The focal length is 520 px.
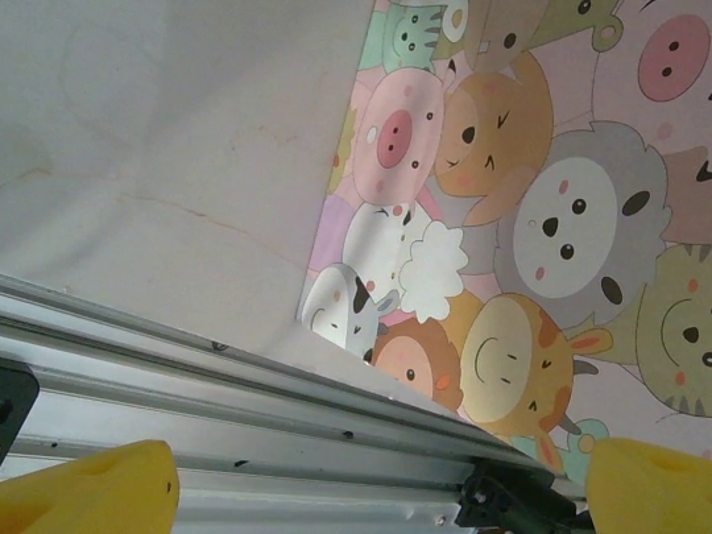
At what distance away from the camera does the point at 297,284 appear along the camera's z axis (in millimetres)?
291

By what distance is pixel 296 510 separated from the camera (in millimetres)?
349

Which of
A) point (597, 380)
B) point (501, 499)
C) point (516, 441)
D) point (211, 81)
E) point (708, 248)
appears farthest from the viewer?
point (501, 499)

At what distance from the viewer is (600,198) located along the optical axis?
17.3 cm

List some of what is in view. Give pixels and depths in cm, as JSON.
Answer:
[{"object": "rail", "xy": [214, 390], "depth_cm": 27.8}]

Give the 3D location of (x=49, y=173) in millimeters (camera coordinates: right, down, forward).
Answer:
(-116, -35, 198)

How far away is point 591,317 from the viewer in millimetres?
174

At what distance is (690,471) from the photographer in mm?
73

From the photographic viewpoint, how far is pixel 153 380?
254 millimetres

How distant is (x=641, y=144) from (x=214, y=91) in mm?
172

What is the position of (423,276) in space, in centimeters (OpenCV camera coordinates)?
(3.0, 0.4, 23.1)

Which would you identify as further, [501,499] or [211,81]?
[501,499]

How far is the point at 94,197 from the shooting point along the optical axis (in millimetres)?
211

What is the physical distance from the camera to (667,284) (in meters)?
0.156

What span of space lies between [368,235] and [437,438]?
26.0cm

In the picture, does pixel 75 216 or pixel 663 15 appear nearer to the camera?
pixel 663 15

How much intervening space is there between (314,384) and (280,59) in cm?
19.1

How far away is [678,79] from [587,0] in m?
0.048
